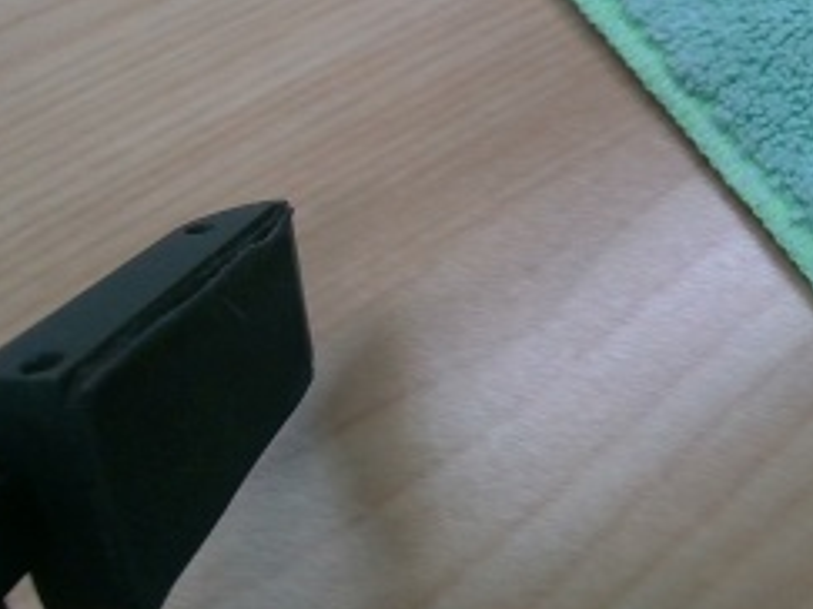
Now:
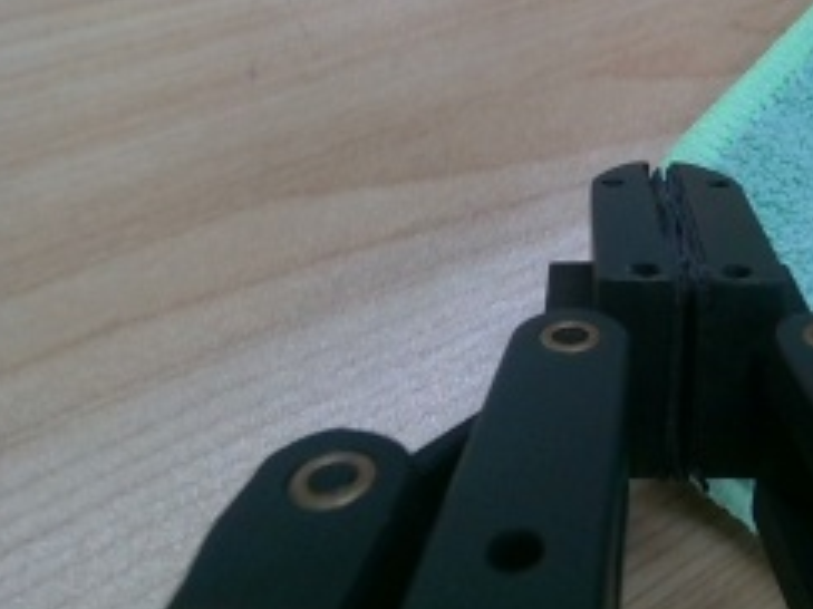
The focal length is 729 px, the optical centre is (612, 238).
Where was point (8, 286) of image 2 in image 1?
out of view
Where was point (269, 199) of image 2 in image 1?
out of view
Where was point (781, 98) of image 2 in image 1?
out of view
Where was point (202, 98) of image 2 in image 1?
out of view
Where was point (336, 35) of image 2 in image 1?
out of view
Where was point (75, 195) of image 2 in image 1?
out of view
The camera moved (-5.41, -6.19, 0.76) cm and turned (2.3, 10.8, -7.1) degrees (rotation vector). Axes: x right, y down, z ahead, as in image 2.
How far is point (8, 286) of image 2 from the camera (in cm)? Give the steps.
In image 1: out of view, so can't triangulate
Depth ~ 10.5 cm
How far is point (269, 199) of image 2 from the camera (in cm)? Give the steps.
In image 1: out of view, so can't triangulate
Depth ~ 11.7 cm
